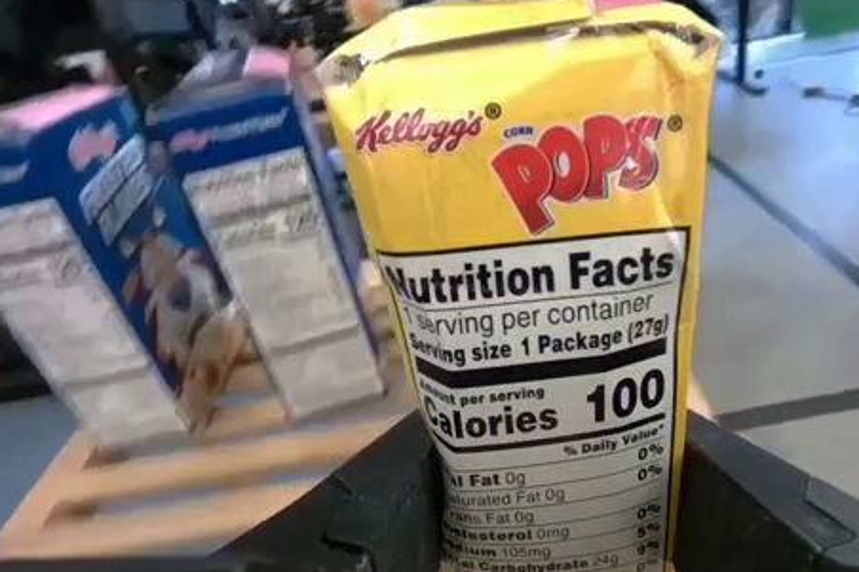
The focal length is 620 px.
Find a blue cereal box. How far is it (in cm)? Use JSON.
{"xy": [63, 217], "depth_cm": 19.3}
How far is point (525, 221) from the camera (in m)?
0.067
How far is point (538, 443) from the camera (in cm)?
7.8
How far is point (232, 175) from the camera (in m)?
0.187
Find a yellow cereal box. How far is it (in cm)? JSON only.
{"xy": [519, 103], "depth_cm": 6.3}
